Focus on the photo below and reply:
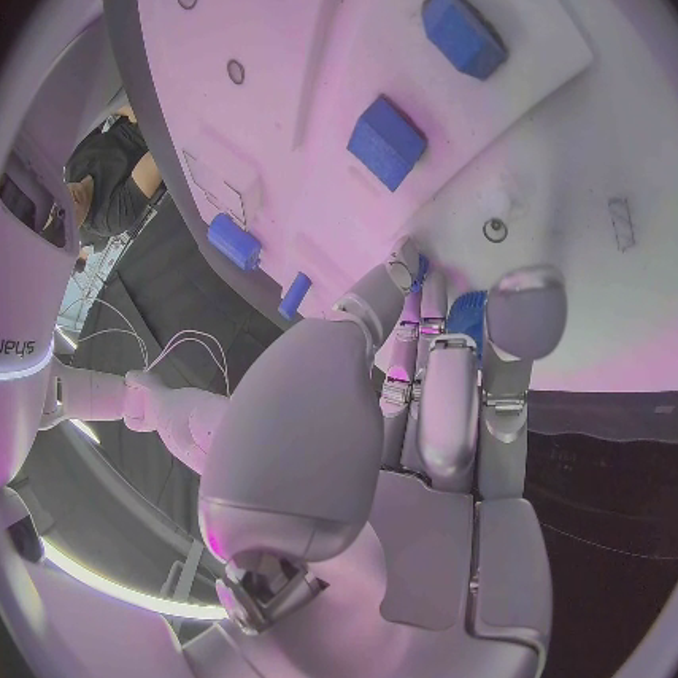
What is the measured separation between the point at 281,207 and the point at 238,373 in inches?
41.71

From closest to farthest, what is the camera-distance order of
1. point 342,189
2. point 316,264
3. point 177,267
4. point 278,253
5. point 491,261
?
point 491,261, point 342,189, point 316,264, point 278,253, point 177,267

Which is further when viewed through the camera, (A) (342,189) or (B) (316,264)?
(B) (316,264)

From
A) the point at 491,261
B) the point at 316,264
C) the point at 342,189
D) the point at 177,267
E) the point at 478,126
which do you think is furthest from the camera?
the point at 177,267

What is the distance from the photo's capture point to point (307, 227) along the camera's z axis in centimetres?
16.1

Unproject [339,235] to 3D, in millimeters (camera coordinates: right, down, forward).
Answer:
(-1, -59, 146)

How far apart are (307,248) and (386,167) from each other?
0.127m

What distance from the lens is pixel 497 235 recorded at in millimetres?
64

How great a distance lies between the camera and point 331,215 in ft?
0.436

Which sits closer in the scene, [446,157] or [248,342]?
[446,157]

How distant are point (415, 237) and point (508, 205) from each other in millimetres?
53

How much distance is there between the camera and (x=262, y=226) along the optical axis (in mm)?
200

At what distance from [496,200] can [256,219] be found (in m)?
0.202

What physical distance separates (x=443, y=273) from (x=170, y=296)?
128.6cm

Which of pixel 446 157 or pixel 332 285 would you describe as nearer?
pixel 446 157

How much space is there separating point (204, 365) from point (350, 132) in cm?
124.4

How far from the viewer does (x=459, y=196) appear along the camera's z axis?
75 millimetres

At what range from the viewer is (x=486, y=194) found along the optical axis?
0.066 meters

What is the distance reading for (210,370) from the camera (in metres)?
1.072

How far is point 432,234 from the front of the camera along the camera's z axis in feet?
0.329

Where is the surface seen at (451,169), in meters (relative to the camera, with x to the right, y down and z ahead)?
(0.040, -0.051, 0.063)

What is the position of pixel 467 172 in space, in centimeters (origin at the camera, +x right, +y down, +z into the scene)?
(4.8, -5.3, 6.4)

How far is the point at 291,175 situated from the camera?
0.403 feet
